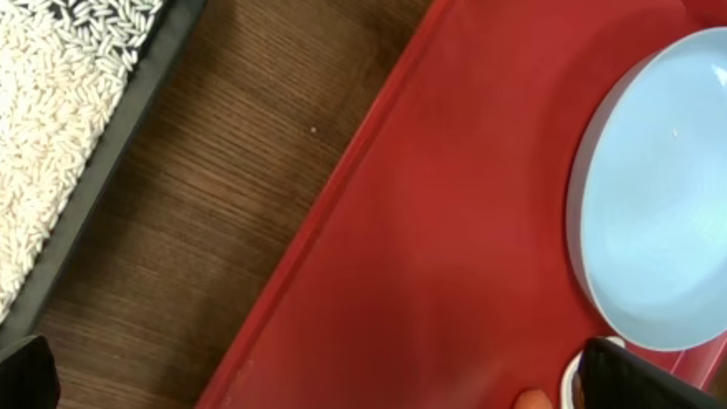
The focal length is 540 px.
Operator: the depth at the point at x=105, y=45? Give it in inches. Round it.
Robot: 7
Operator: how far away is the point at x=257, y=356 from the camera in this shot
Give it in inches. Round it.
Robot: 10
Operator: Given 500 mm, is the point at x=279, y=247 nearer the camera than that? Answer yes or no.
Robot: yes
